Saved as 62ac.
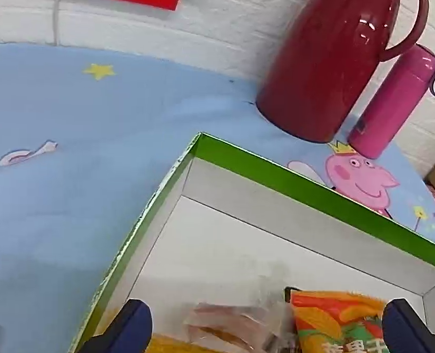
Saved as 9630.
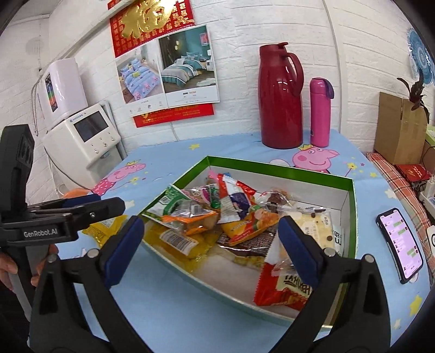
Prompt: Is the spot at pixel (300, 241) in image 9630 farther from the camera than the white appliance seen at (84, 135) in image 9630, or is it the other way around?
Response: white appliance seen at (84, 135) in image 9630

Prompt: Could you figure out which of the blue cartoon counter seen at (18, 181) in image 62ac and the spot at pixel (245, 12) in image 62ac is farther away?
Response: spot at pixel (245, 12) in image 62ac

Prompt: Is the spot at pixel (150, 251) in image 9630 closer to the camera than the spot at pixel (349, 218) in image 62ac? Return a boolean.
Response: true

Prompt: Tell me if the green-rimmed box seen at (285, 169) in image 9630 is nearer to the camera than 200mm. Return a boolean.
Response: false

